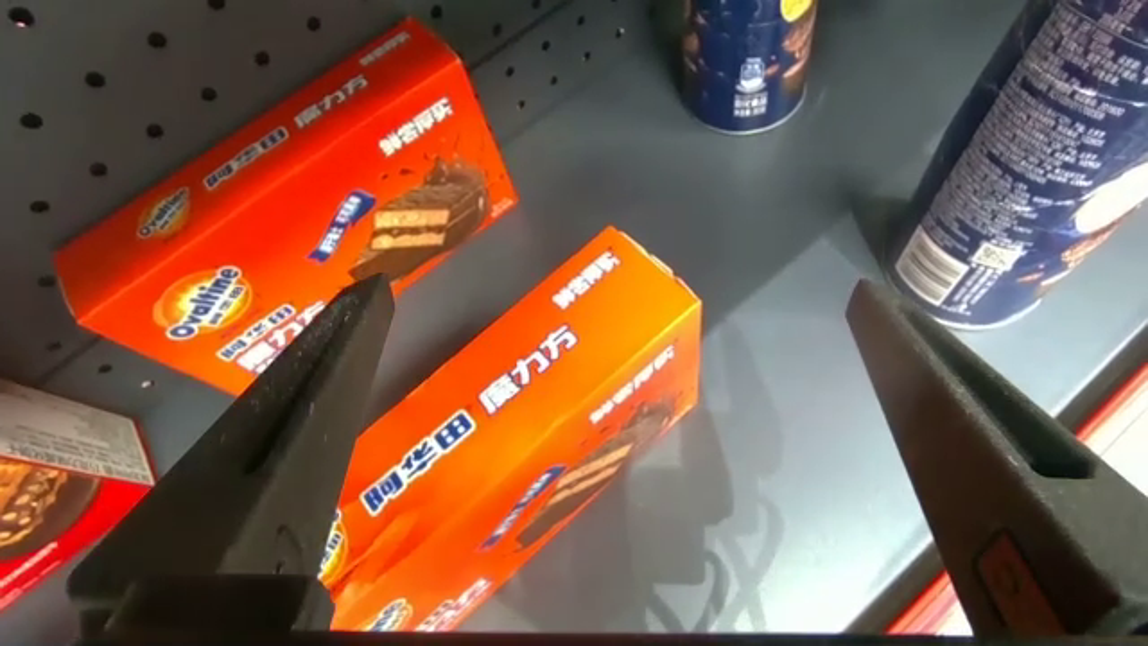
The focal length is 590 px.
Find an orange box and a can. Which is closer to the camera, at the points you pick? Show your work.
Orange box: pixel (332, 198), depth ≈ 23.7 cm
Can: pixel (1034, 185), depth ≈ 17.5 cm
Comparison: 17.5 < 23.7
Closer: can
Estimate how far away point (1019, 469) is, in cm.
7.7
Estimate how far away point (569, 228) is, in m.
0.304
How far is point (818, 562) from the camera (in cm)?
22.7
